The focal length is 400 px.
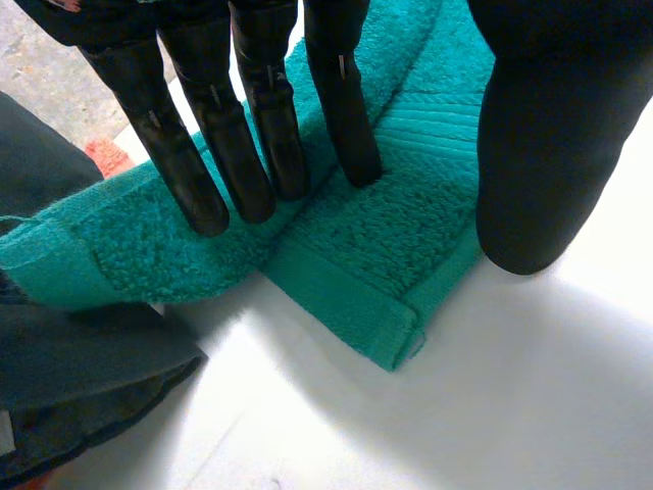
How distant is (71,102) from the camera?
1.696ft

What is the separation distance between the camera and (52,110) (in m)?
0.51

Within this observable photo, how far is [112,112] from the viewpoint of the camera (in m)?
0.55

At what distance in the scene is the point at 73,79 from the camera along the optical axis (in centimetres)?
51.1

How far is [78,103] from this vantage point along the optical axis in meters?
0.52

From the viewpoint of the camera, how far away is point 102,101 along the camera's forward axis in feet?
1.76

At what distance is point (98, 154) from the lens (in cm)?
28.5
